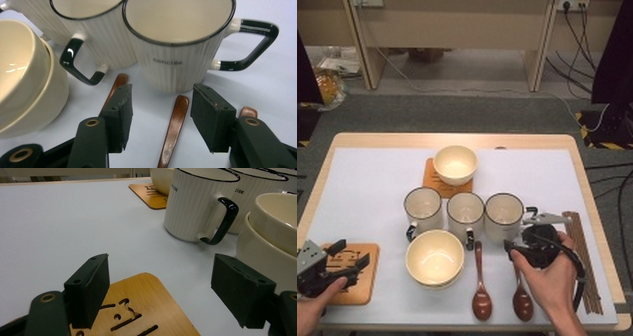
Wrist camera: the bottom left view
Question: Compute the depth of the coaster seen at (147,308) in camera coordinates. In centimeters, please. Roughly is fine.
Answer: The coaster seen at (147,308) sits about 14 cm away.

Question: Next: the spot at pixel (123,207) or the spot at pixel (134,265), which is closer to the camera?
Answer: That's the spot at pixel (134,265).

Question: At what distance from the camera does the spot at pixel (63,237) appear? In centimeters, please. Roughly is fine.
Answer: Around 22 cm.

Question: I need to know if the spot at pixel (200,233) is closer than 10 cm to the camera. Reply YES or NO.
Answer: NO

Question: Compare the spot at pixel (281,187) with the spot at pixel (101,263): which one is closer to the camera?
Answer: That's the spot at pixel (101,263).

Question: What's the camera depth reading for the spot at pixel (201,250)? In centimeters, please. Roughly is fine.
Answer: That's 23 cm.

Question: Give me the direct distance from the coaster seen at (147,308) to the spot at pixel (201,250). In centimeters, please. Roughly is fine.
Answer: Roughly 13 cm.

